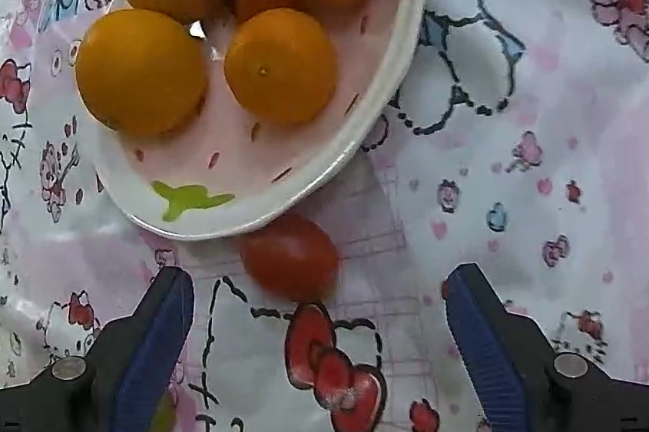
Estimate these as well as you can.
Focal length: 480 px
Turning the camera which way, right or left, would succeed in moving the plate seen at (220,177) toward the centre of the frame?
left

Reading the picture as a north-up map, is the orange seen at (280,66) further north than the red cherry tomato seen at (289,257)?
yes

